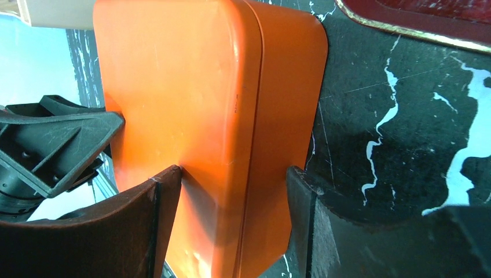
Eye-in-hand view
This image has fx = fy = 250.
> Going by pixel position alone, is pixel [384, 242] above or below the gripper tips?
Below.
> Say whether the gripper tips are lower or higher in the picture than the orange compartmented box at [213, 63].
Lower.
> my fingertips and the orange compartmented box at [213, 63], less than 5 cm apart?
No.
